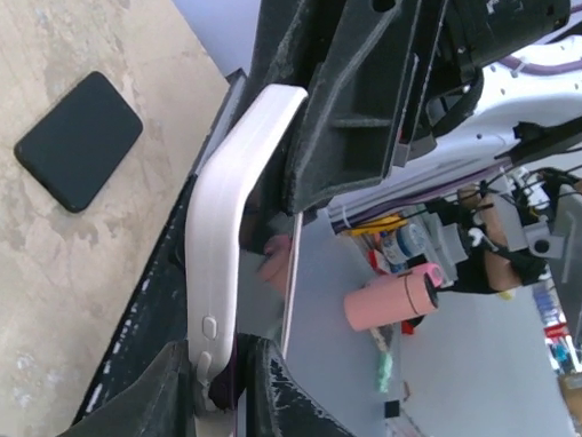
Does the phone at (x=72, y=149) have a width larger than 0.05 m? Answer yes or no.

Yes

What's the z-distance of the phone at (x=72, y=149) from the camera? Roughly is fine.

Its depth is about 41 cm.

